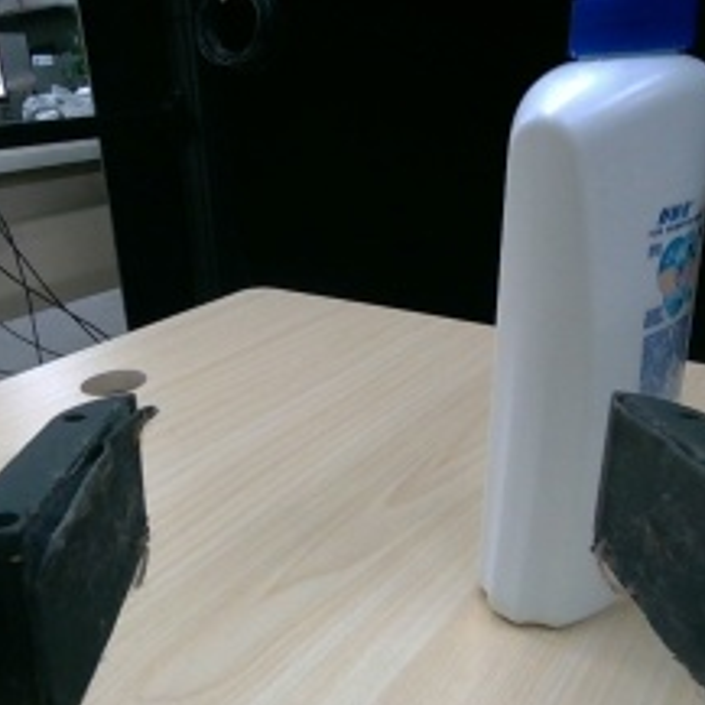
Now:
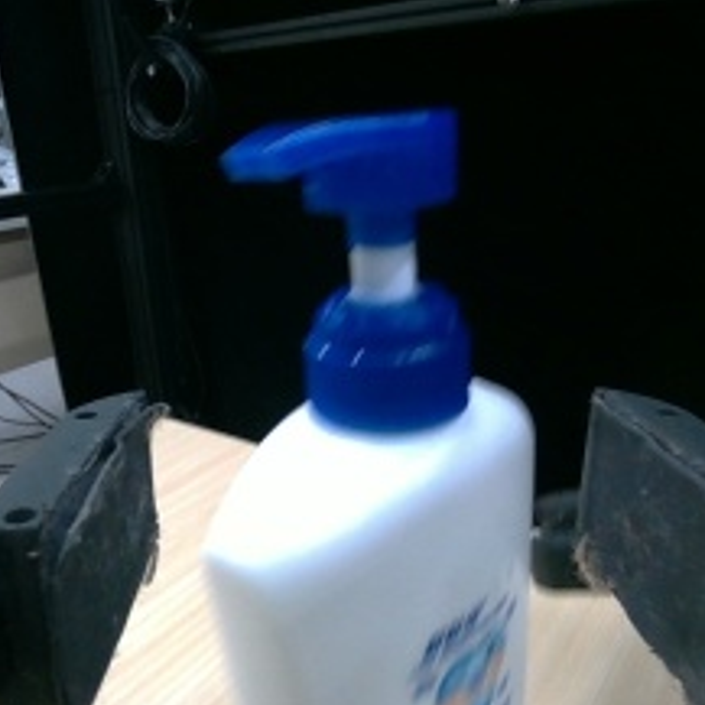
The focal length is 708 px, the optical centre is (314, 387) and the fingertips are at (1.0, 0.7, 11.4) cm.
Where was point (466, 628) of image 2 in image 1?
[680, 216]
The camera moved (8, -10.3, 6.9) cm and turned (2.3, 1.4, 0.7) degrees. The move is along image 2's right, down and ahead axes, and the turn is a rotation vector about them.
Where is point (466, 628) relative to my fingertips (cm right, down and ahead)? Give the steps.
Same point in image 1: (680, 216)
Lens distortion: small
With the camera's turn undone = (680, 216) rotated by (-2.3, -1.4, -0.7) degrees = (653, 243)
Disparity in y = 243 - 628 = -385 px
Pixels from centre = 243 - 387 = -144 px
Depth = (focal length · move down - pixels from centre · move ahead) / disparity = (708 · (-10.3) - (-144) · 6.9) / (-385) = (-7292.4 - (-993.6)) / (-385) = -6298.8 / (-385) = 16.4 cm
Right of the camera = (x - centre x) · depth / focal length = (466 - 314) · 16.4 / 708 = 3.5 cm
Down from the camera = (y - centre y) · depth / focal length = (628 - 387) · 16.4 / 708 = 5.6 cm
Offset = (right, down, depth) - fingertips = (3.5, 5.6, 16.4) - (1.0, 0.7, 11.4) = (2.5, 4.9, 5.0) cm
Would closing now pinch that exact spot? no
